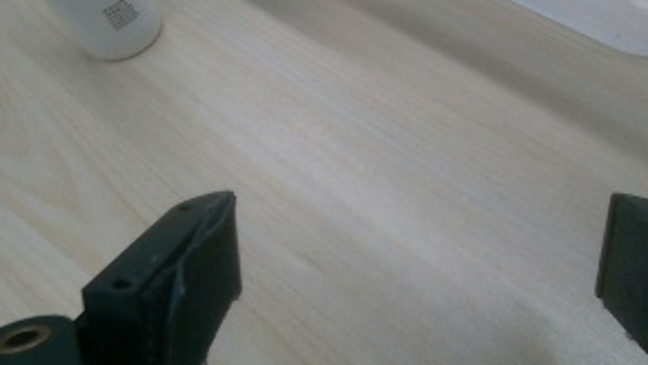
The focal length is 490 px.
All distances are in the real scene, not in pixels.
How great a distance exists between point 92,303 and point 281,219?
8.4cm

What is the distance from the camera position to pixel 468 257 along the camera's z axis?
132 millimetres

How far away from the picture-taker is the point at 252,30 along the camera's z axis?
0.185 meters

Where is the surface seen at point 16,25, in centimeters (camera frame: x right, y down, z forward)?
(-12.1, -6.2, 20.4)

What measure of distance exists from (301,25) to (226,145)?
5.6 cm

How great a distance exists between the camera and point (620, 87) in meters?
0.150

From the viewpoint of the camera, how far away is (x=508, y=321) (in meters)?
0.123

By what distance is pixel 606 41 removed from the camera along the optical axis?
0.521 ft

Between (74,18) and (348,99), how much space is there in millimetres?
95

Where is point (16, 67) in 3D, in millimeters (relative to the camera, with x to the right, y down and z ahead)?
(-114, -43, 193)

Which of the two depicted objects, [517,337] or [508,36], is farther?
[508,36]

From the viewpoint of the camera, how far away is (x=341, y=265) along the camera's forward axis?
0.137 meters

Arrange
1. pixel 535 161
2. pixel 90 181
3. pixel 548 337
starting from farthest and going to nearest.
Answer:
pixel 90 181 → pixel 535 161 → pixel 548 337

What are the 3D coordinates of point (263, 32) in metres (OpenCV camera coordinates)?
(-0.022, -0.056, 0.183)

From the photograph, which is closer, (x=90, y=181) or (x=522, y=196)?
(x=522, y=196)

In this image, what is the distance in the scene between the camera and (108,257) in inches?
5.88

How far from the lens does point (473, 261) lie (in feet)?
0.432

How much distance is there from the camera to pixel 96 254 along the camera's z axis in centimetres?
15.0

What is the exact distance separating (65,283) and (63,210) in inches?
0.98

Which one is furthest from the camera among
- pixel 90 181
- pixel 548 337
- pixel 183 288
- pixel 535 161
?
pixel 90 181

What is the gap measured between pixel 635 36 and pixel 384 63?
0.088m

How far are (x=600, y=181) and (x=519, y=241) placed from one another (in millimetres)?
32

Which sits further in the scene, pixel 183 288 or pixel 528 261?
pixel 528 261
